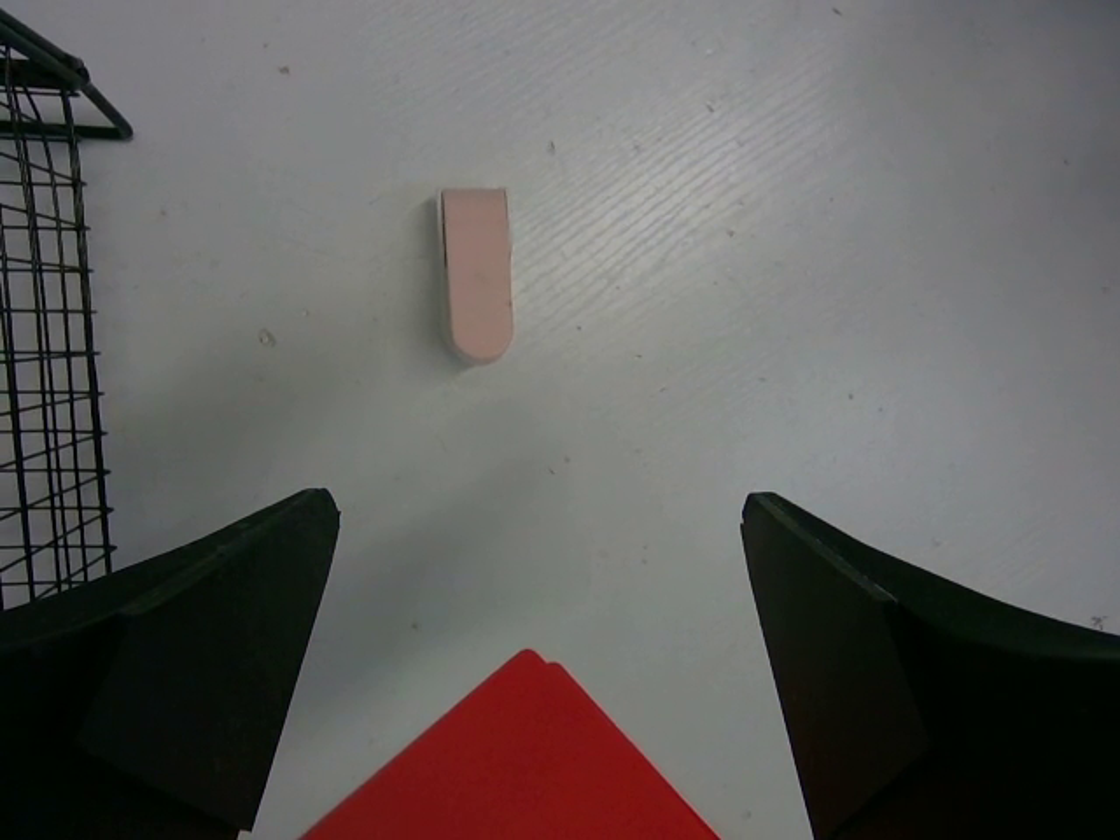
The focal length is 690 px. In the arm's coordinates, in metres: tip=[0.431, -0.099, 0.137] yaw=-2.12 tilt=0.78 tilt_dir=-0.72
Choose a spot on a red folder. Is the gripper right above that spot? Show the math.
Red folder: pixel (527, 760)
Spot straight below the gripper: (497, 431)
Offset right in the picture: about 0.011 m
Offset up in the picture: about -0.148 m
Picture right, in the arm's axes = (cos(yaw), sin(yaw)) = (cos(-2.12), sin(-2.12)) = (-0.522, -0.853)
Picture up, in the arm's axes = (-sin(yaw), cos(yaw)) = (0.853, -0.522)
Move = offset right * picture right + offset up * picture up = 0.011 * (-0.522, -0.853) + (-0.148) * (0.853, -0.522) = (-0.132, 0.068) m
Target = tip + move = (0.431, -0.099) + (-0.132, 0.068) = (0.299, -0.031) m
Distance to move = sqrt((-0.132)^2 + 0.068^2) = 0.148 m
Lined up (within 0.02 m)? 0.148 >= 0.02, so no
